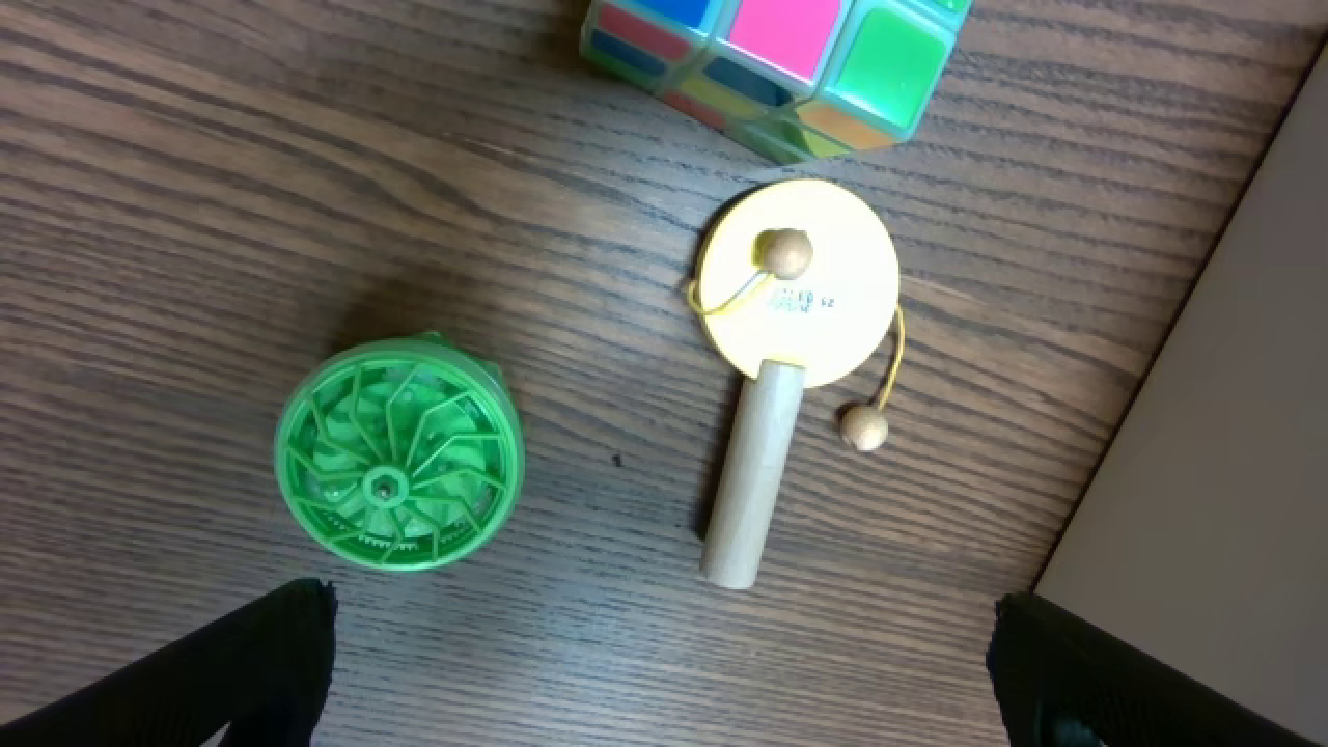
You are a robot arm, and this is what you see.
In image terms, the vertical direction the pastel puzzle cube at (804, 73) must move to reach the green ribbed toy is down.
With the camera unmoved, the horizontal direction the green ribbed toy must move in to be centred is right.
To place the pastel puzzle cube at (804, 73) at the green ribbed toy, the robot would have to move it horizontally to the left in the image.
